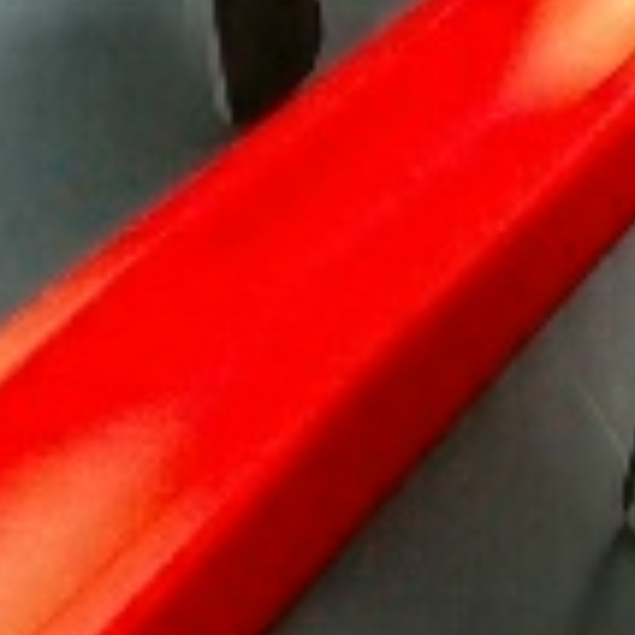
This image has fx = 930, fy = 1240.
Query: Could you estimate how far point column 608, row 364 is from the camera? (in cm)
Result: About 14.1 cm.
Query: I need the actual distance from point column 97, row 353 to point column 626, row 252, not the on-screen one. (in cm)
Result: About 8.7 cm.
Query: is point column 626, row 252 behind point column 97, row 353 depth-wise
Answer yes or no.
Result: Yes.
Query: camera to point column 145, row 471 distance pls
(in cm)
Result: About 12.1 cm.
Query: Let me know the depth of point column 258, row 329. (in cm)
Result: About 12.9 cm.
Query: Estimate the camera's range to point column 157, row 448. (in cm)
Result: About 12.2 cm.
Query: Estimate the distance between the camera and point column 270, row 287. (in cm)
Result: About 13.3 cm.
